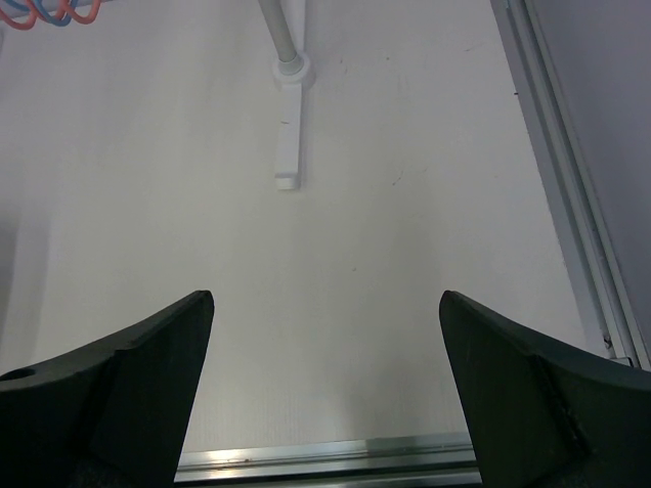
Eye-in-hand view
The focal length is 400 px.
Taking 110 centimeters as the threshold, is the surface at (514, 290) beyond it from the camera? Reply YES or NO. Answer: NO
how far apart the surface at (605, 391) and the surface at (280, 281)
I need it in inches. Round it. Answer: Looks like 17 inches.
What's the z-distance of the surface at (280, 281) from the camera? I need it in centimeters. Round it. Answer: The camera is 49 centimeters from the surface at (280, 281).
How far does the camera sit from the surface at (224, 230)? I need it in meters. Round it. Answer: I'd say 0.52 meters.
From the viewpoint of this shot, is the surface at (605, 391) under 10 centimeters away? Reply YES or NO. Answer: YES
